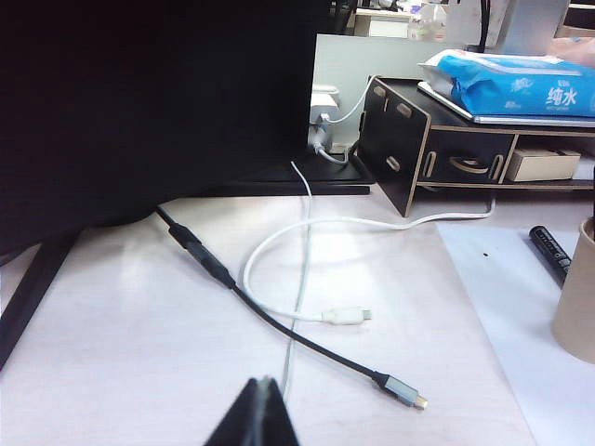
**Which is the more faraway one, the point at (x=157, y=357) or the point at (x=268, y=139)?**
the point at (x=268, y=139)

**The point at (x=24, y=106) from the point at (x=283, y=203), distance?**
~28.1 centimeters

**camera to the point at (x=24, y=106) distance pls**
~26.6 centimeters

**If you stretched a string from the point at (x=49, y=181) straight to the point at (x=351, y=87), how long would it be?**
~45.1 centimeters

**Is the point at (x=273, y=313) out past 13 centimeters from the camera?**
yes

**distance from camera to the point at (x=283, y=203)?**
~49.8 centimeters

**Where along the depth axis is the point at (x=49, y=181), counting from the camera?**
~30.0 centimeters

